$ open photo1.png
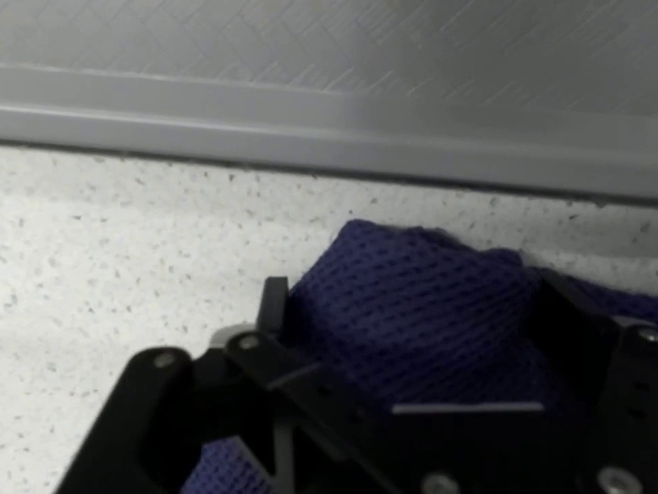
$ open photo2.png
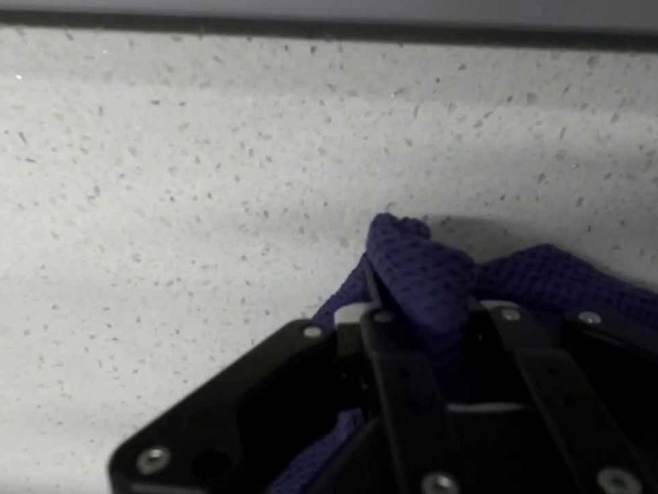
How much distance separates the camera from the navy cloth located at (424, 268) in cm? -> Approximately 14.1 centimeters.
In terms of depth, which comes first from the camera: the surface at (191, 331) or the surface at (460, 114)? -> The surface at (460, 114) is closest.
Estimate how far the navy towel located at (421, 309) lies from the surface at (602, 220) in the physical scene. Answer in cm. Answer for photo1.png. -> I'd say 7.0 centimeters.
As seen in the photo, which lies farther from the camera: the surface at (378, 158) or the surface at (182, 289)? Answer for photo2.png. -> My answer is the surface at (182, 289).
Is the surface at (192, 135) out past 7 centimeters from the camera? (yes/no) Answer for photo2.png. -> yes
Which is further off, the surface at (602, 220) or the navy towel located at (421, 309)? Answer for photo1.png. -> The surface at (602, 220) is further away.
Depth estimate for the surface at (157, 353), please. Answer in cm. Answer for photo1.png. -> Its depth is about 11.1 centimeters.
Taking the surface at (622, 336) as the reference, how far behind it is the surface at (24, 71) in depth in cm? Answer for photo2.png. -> Roughly 5.8 centimeters.
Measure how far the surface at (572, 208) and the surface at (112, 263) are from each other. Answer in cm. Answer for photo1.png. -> 15.6 centimeters
